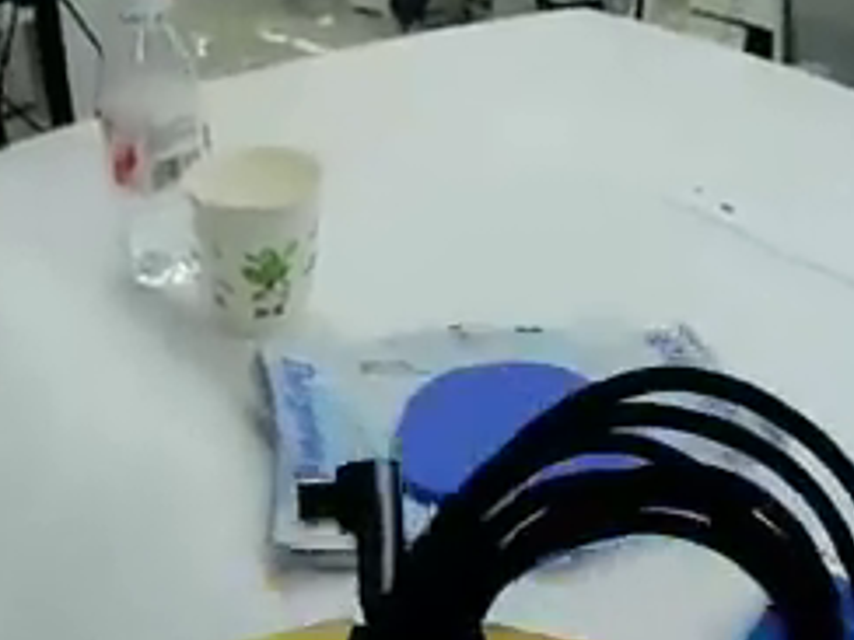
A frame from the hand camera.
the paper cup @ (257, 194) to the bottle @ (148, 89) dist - 0.086 m.
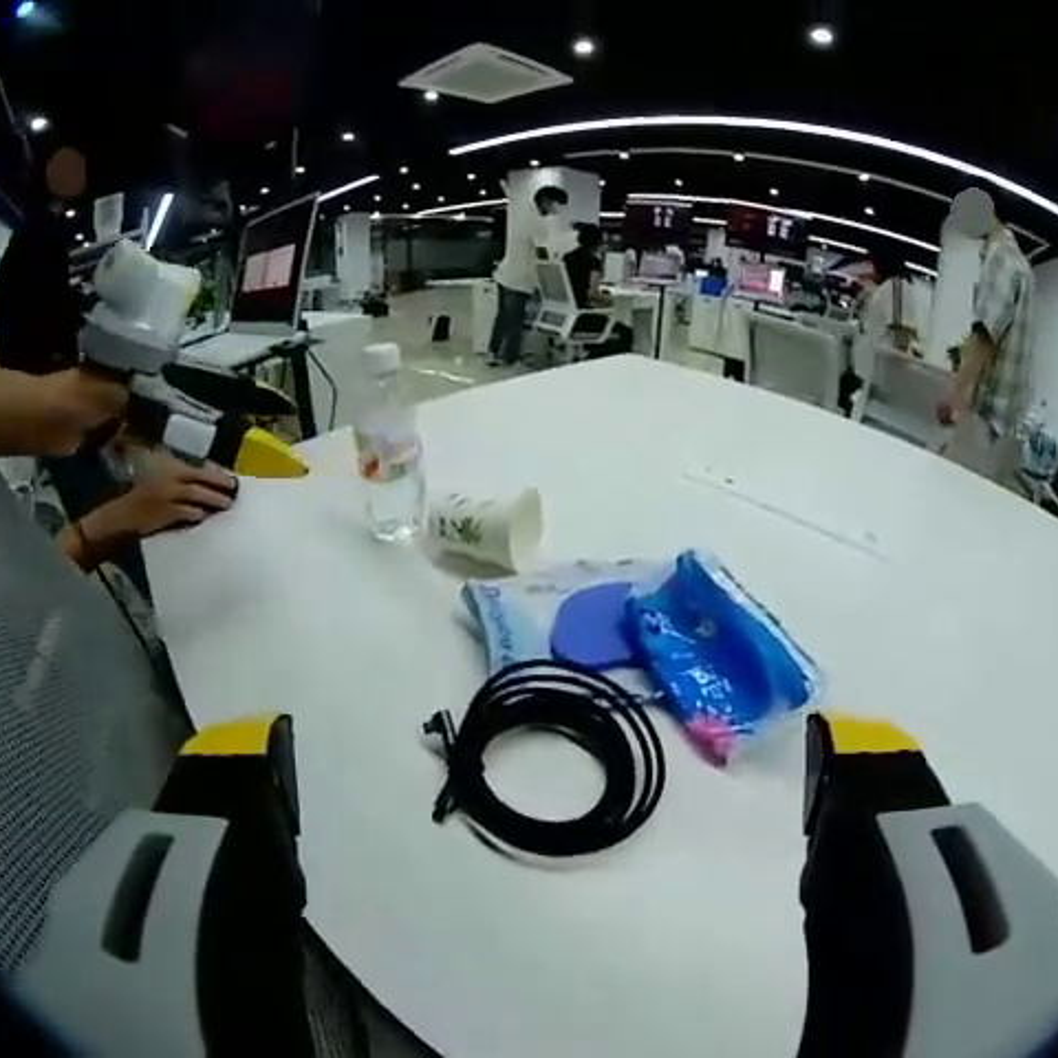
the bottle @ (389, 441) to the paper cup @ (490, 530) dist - 0.115 m.
